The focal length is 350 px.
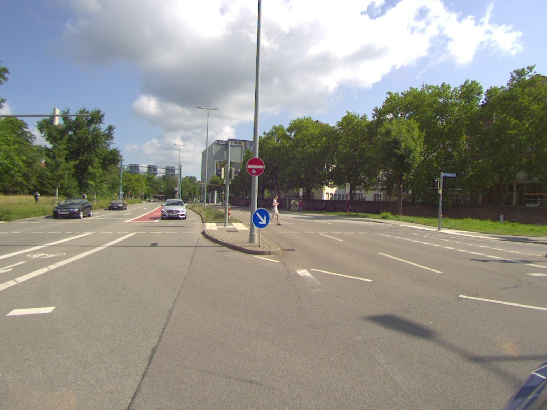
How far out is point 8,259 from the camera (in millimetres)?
8105

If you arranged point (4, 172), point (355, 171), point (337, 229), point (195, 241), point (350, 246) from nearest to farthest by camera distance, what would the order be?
1. point (350, 246)
2. point (195, 241)
3. point (337, 229)
4. point (4, 172)
5. point (355, 171)

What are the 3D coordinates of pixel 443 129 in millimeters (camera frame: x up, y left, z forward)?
(9666, -22441, 46358)

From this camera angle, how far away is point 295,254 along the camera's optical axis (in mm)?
9625

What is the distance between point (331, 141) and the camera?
57143mm

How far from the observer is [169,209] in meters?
24.6

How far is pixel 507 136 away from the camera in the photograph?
39.7m

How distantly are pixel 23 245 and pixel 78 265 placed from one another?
4.38 m

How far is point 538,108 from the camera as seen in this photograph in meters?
40.0

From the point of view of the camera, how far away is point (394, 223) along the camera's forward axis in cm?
2457

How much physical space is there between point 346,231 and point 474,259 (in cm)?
855

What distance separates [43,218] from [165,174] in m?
42.8

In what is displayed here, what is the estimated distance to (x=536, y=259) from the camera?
938 cm

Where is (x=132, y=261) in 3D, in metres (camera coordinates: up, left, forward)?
(-1.29, 3.32, 8.06)

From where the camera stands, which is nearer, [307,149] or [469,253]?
[469,253]

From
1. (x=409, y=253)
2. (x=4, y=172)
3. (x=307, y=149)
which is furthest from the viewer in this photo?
(x=307, y=149)

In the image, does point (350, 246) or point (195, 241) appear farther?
point (195, 241)

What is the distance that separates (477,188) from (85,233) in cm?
5031

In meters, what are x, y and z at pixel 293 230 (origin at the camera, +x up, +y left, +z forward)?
(-1.22, -0.97, 17.21)

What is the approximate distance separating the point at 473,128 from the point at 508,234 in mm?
27930

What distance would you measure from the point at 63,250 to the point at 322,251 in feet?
24.5

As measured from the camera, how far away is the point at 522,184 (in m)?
55.1

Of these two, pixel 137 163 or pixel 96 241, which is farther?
pixel 137 163
